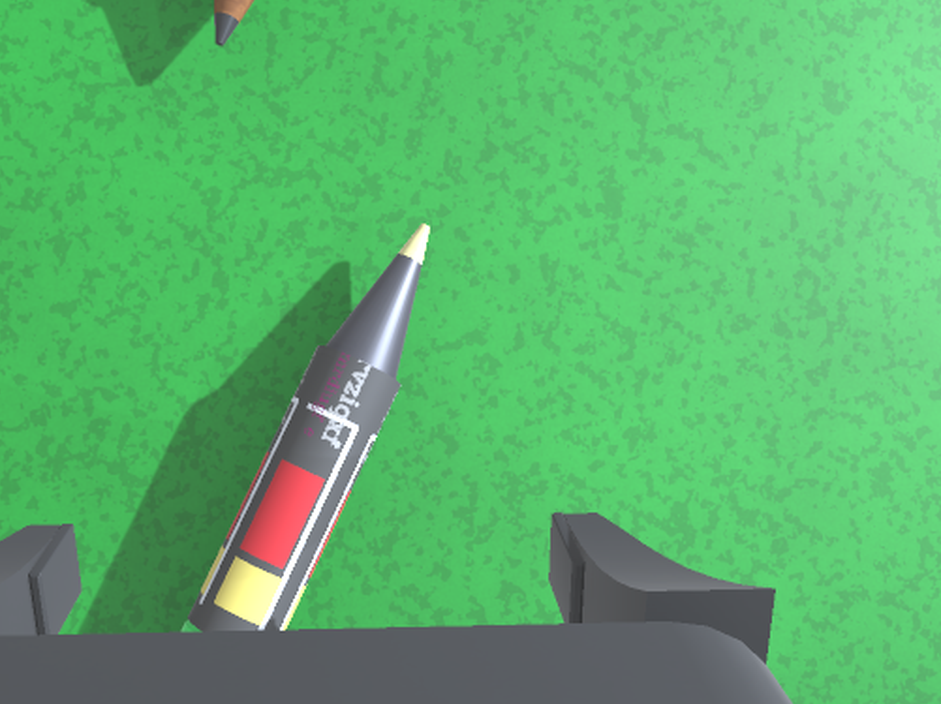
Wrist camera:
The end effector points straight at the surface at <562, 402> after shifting 4.8 centimeters to the right and 1.1 centimeters up.
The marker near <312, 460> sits 2.2 centimeters from the gripper's fingertips.
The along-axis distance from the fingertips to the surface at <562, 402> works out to 4.5 centimeters.
